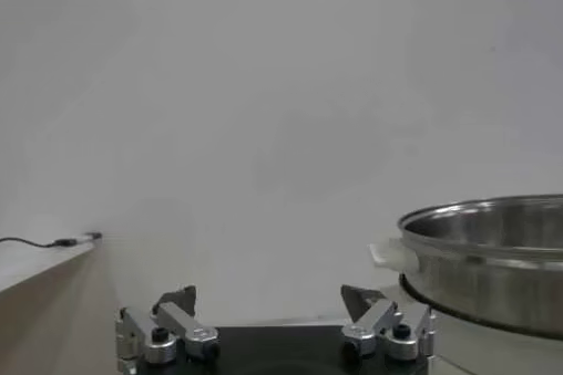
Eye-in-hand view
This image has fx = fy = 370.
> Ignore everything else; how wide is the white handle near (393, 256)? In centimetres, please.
4.3 cm
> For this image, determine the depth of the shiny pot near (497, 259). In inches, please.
11.8 in
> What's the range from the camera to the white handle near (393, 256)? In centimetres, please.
40.5 cm
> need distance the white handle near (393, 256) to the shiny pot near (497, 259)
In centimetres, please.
11.5 cm
